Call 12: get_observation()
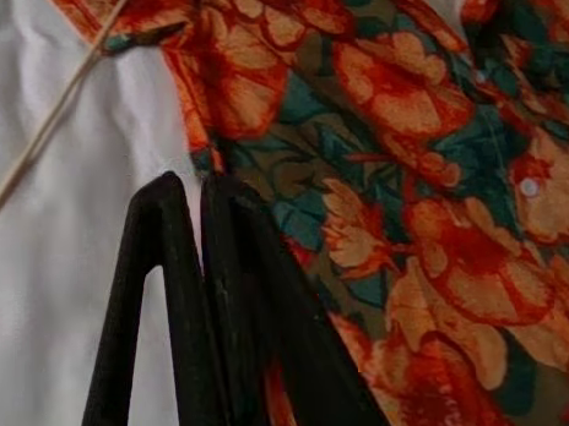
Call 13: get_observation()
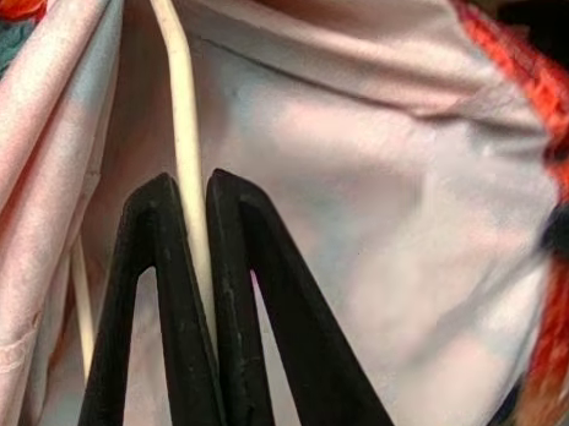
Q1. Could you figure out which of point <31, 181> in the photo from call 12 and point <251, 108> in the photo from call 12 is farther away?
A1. point <251, 108> in the photo from call 12

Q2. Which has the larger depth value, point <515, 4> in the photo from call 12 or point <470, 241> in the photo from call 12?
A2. point <515, 4> in the photo from call 12

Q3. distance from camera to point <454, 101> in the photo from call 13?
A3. about 0.183 metres

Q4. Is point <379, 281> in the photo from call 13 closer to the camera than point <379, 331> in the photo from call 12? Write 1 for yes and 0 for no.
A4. 1

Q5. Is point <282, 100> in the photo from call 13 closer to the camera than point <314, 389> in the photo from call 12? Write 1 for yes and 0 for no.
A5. 0

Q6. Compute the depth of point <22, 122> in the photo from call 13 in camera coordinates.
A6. about 0.154 metres

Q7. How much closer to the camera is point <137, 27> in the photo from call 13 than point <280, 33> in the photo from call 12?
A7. 0.421 metres

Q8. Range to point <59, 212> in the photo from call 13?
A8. about 0.166 metres

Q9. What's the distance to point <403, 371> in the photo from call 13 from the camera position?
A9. about 0.182 metres

